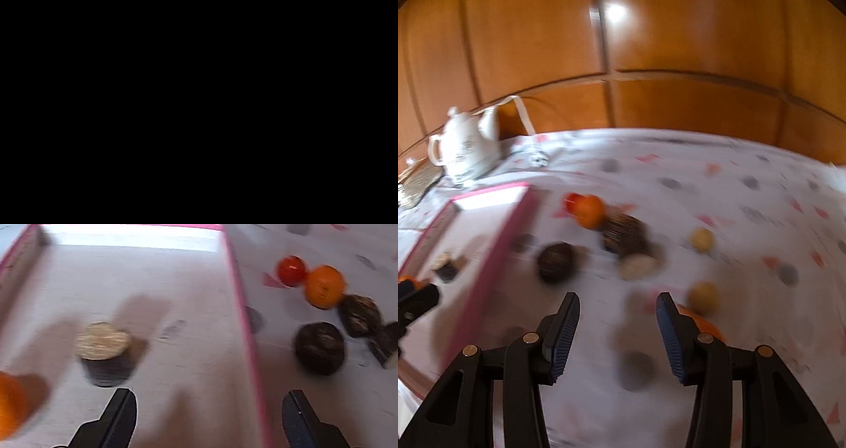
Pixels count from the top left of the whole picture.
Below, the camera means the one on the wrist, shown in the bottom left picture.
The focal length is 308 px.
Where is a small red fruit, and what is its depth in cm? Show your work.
Position in the image: (292, 271)
Edges: (287, 286), (295, 256)
Size in the image = sqrt((295 - 287)^2 + (286 - 256)^2) = 31 px
Physical size ≈ 3.0 cm
Depth = focal length * physical size / size in the image = 308 * 3.0 / 31 = 29.8 cm
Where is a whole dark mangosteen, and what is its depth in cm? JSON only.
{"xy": [319, 347], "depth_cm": 21.0}
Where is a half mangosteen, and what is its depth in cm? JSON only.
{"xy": [106, 352], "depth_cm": 16.9}
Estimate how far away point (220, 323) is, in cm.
23.5
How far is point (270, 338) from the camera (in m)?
0.237
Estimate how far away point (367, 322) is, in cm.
24.9
